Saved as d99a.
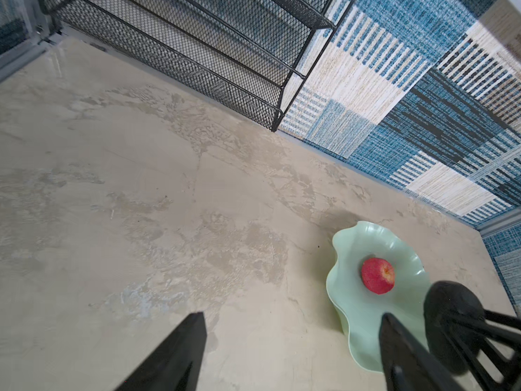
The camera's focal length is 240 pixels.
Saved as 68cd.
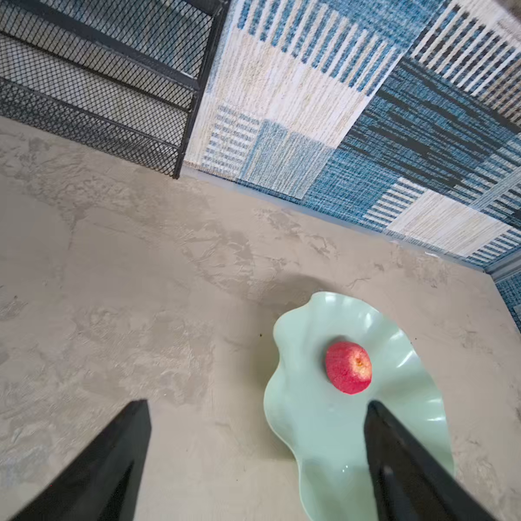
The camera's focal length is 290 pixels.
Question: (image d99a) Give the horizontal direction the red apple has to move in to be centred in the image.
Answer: left

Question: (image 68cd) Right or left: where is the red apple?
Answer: right

